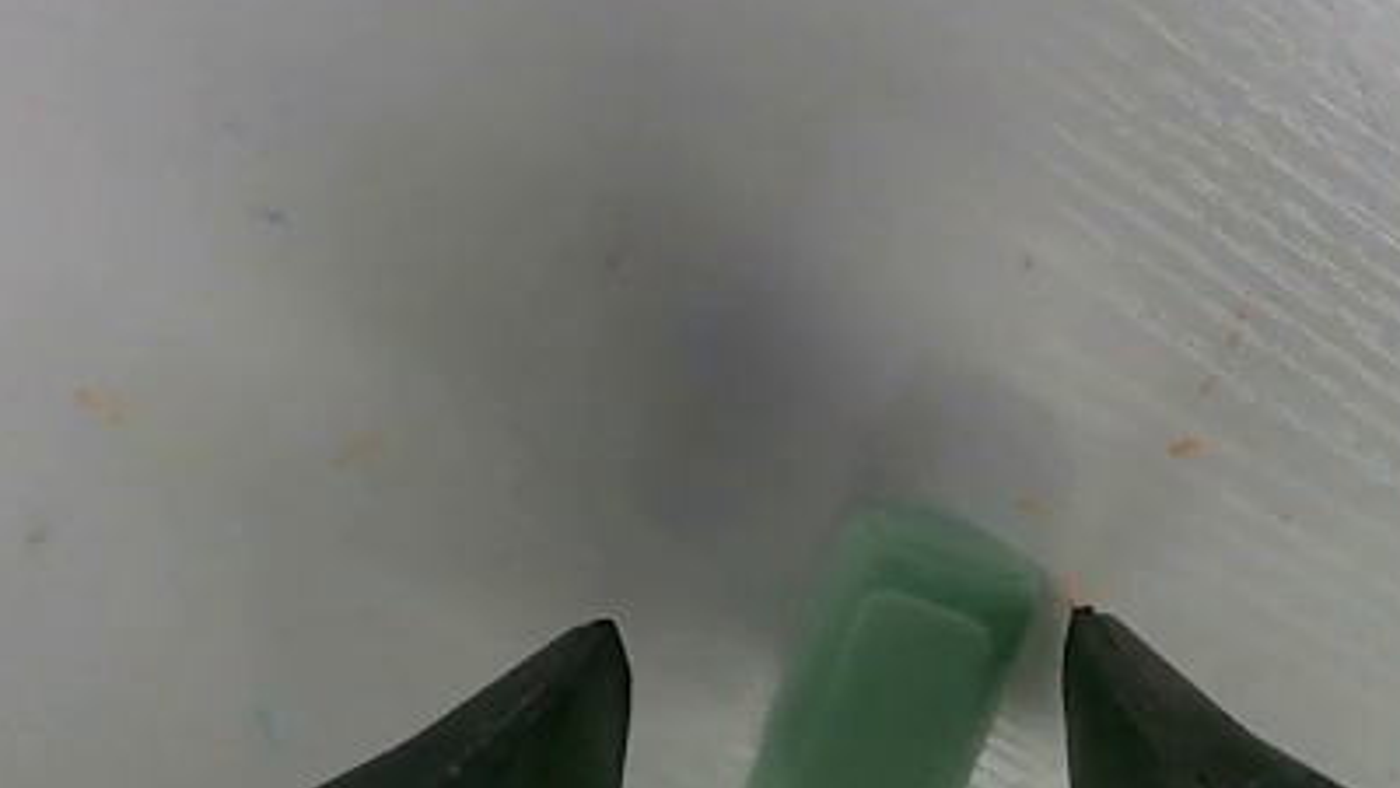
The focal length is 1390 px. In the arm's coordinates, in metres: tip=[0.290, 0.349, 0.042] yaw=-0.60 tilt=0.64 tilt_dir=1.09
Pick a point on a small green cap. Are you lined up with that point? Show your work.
Small green cap: pixel (887, 709)
Where the gripper would land, going straight down: (851, 625)
Gap right in the image ≈ 0.004 m
Gap up in the image ≈ -0.011 m
Image right, in the arm's axes = (cos(yaw), sin(yaw)) = (cos(-0.60), sin(-0.60)) = (0.825, -0.565)
Image up, in the arm's axes = (-sin(yaw), cos(yaw)) = (0.565, 0.825)
Move = gap right * image right + gap up * image up = 0.004 * (0.825, -0.565) + (-0.011) * (0.565, 0.825) = (-0.003, -0.011) m
New position = tip + move = (0.290, 0.349) + (-0.003, -0.011) = (0.287, 0.338) m
Distance to move = sqrt((-0.003)^2 + (-0.011)^2) = 0.011 m
Lined up (within 0.02 m)? 0.011 < 0.02, so yes
